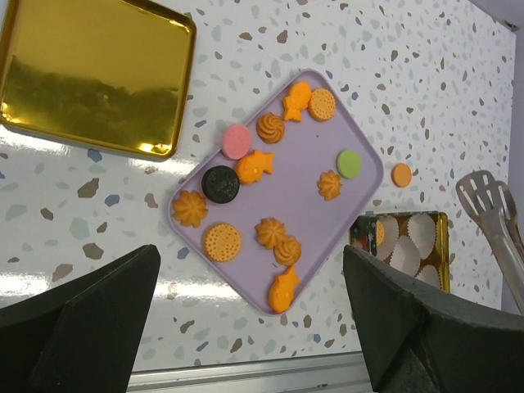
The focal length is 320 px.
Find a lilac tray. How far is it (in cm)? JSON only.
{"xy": [286, 196], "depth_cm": 44.4}
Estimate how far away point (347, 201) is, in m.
0.495
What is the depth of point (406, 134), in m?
0.567
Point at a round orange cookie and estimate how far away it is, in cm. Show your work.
Position in the image: (223, 241)
Endpoints: (203, 242), (241, 242)
Span in the image = 241 - 203 = 38 px
Physical span ≈ 4.7 cm
Distance from the camera = focal length · physical span / span in the image = 320 · 4.7 / 38 = 39.6 cm
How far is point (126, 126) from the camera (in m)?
0.351
